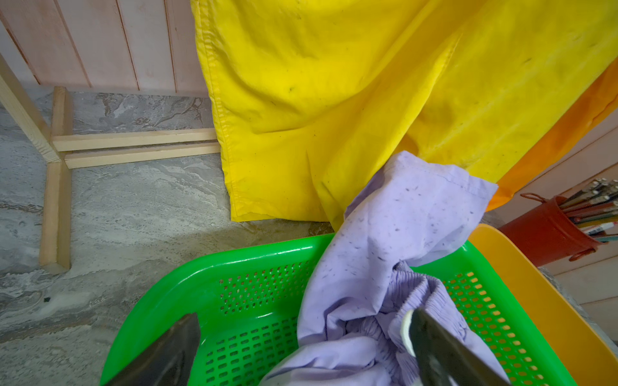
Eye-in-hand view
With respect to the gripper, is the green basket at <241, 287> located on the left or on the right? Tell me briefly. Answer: From what I can see, left.
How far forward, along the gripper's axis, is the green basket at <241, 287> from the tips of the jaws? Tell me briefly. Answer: 80 mm from the fingertips.
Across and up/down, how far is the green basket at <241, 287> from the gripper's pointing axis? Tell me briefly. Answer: Move the gripper 57 mm left and 70 mm down.
